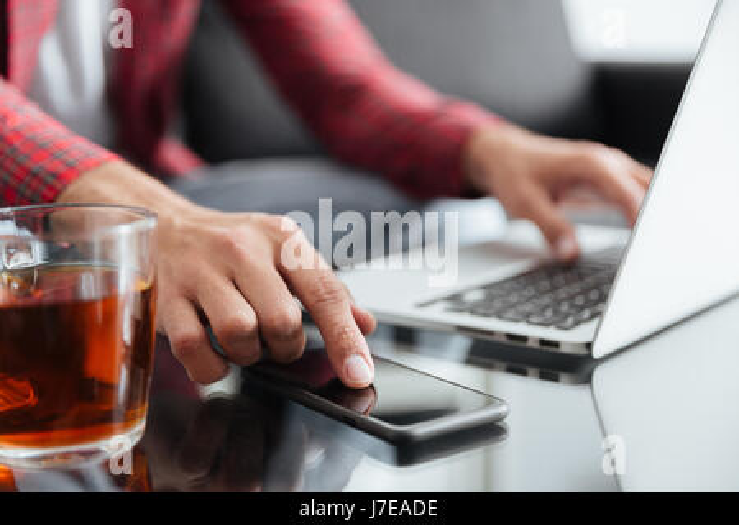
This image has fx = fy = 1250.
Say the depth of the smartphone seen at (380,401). Roughly 24.2 inches
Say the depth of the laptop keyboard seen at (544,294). Roughly 30.8 inches
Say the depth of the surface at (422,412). Roughly 23.6 inches
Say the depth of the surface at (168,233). Roughly 27.9 inches
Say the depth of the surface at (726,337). Roughly 28.6 inches
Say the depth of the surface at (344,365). Roughly 24.9 inches
